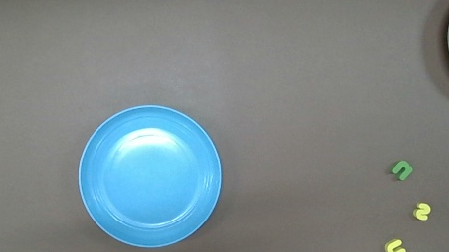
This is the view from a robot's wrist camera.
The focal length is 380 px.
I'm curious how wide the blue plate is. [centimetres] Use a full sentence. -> For the blue plate, the width is 19.8 cm.
